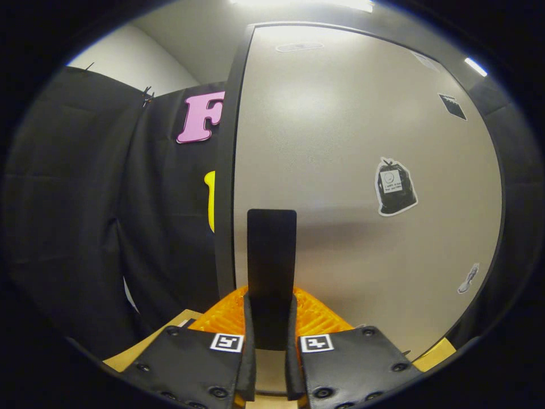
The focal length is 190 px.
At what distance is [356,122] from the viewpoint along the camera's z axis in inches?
5.39

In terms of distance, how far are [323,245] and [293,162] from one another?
8.0cm

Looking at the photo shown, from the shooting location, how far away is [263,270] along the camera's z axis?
0.103m

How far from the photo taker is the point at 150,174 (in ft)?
2.257

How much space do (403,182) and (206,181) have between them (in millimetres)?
674

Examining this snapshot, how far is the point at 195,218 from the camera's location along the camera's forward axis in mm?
686

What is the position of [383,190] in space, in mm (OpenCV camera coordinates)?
(95, -14, 134)

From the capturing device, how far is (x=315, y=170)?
14.0cm

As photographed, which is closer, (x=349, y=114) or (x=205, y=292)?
(x=349, y=114)

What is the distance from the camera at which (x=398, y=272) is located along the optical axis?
129mm

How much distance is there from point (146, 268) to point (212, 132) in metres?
0.776

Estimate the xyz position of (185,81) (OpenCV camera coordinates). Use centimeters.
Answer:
(-86.9, -142.4, 125.7)

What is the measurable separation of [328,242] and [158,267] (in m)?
0.820

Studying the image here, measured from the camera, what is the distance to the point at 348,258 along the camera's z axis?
0.133m

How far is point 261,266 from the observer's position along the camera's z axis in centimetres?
10.4

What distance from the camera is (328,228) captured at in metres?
0.137

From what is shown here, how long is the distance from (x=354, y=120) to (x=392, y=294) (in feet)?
0.636

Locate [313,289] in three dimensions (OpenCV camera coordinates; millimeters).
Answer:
(36, 83, 136)

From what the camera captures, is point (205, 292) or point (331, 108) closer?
point (331, 108)

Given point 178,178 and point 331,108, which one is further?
point 178,178

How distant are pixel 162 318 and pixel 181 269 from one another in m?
0.400
